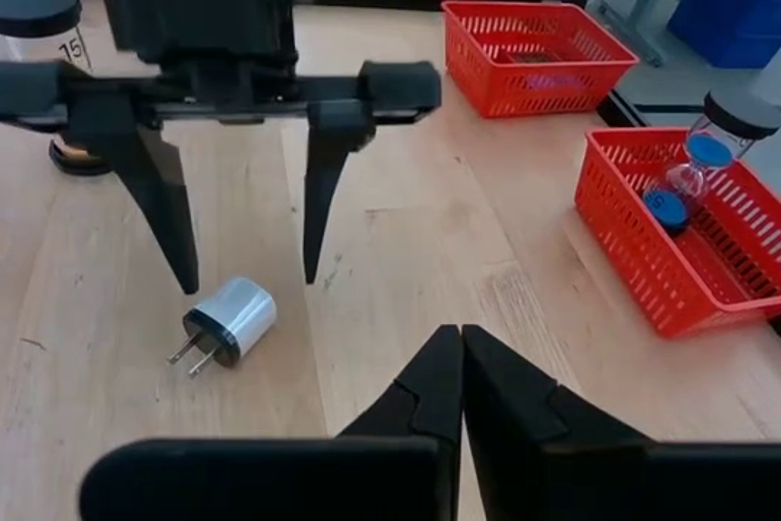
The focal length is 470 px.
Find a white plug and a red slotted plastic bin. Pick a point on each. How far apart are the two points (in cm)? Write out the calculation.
White plug: at (229, 320), depth: about 21.9 cm
Red slotted plastic bin: at (747, 267), depth: about 32.2 cm
Gap in the image plane: about 31.8 cm
Depth gap = 32.2 - 21.9 = 10.3 cm
Straight-line distance = sqrt(gap in the image plane^2 + depth gap^2) = sqrt(31.8^2 + 10.3^2) = 33.4 cm
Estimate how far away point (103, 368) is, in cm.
22.2
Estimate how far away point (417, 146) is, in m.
0.371
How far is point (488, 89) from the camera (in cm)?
38.8
